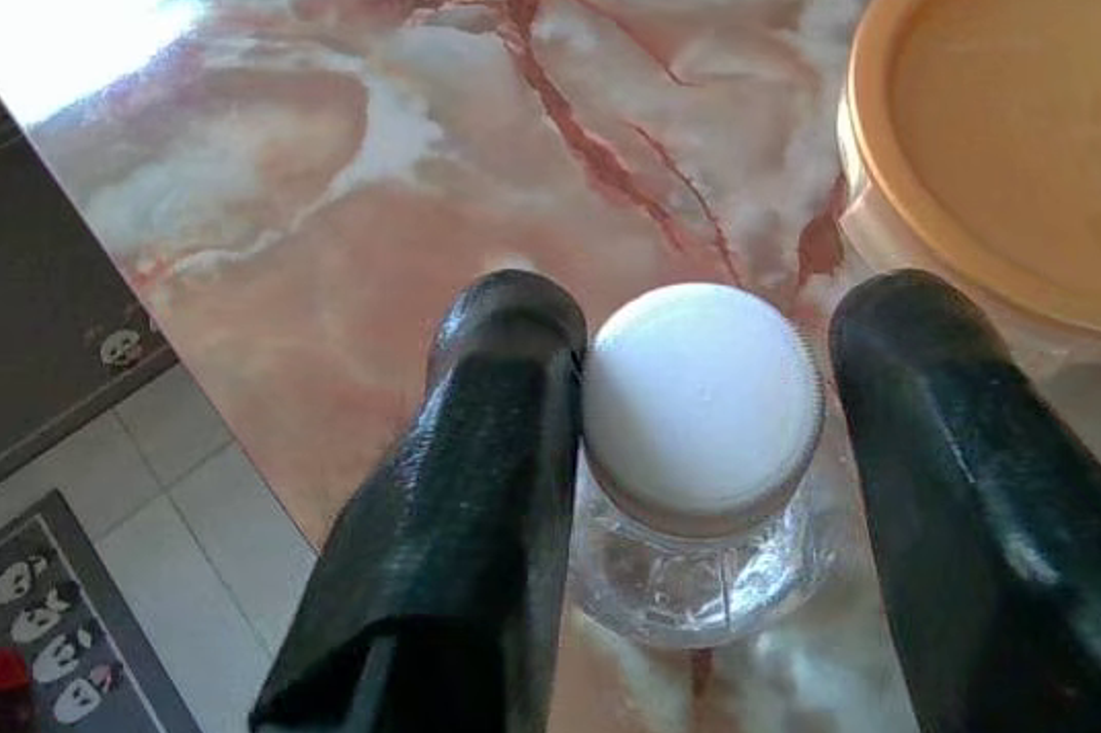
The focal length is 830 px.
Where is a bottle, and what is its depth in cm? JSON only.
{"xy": [701, 526], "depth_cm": 9.3}
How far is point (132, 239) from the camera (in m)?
0.24
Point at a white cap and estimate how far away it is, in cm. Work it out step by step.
Position in the image: (701, 393)
Edges: (702, 284), (702, 534)
Apparent span = 534 - 284 = 250 px
Actual span ≈ 3.0 cm
Depth = focal length × actual span / apparent span = 830 × 3.0 / 250 = 10.0 cm
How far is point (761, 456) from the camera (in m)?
0.09
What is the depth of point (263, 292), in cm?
23.0
